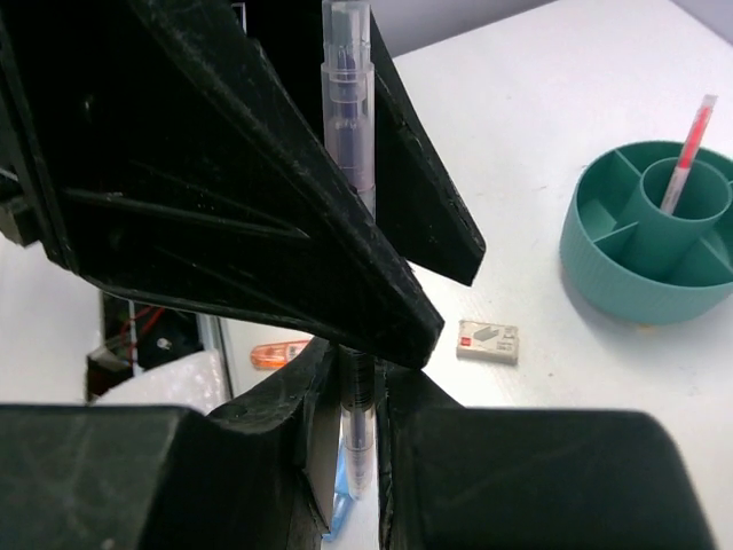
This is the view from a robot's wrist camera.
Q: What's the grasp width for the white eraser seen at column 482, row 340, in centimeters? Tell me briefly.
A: Measured across, the white eraser seen at column 482, row 340 comes to 3.4 cm.
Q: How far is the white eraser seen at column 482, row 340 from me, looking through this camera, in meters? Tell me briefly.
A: The depth of the white eraser seen at column 482, row 340 is 0.412 m.
